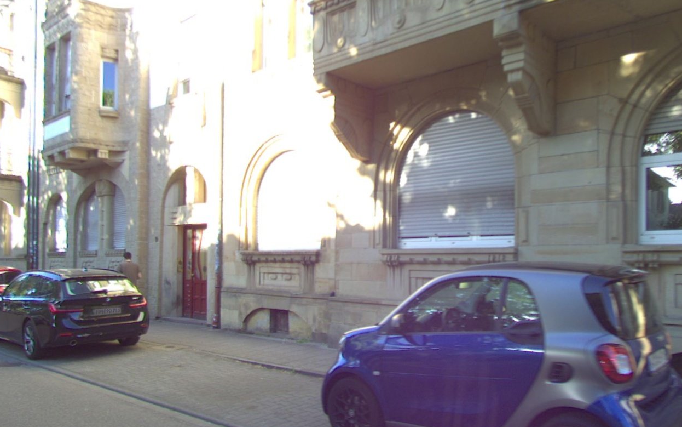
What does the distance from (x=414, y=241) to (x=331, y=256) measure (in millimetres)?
1854

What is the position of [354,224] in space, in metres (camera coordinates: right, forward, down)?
(0.23, 9.12, 0.18)

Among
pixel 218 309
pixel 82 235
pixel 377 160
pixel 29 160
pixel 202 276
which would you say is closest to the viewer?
pixel 377 160

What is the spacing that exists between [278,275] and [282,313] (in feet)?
2.44

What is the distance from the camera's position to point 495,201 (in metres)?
7.72

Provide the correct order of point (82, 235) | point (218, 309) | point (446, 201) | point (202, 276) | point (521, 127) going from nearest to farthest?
point (521, 127), point (446, 201), point (218, 309), point (202, 276), point (82, 235)

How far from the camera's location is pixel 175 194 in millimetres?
14026

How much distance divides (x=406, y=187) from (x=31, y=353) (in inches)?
265

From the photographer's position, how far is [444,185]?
27.2ft

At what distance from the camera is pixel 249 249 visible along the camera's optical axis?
38.3 feet

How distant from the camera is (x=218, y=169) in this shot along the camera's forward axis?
1249cm

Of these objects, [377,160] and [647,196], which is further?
[377,160]

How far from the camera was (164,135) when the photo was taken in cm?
1411

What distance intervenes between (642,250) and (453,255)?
2.46 m

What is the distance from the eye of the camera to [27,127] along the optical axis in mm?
20211

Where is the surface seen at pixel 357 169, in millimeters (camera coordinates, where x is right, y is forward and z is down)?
(287, 9175, -700)

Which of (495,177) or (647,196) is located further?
(495,177)

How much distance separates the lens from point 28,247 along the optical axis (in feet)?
64.8

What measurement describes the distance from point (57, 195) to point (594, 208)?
59.7 feet

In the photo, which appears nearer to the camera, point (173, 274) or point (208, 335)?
point (208, 335)

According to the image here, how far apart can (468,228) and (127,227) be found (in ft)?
32.9

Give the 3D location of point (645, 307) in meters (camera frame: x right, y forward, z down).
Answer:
(2.01, 3.52, 0.60)

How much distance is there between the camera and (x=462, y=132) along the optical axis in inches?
321
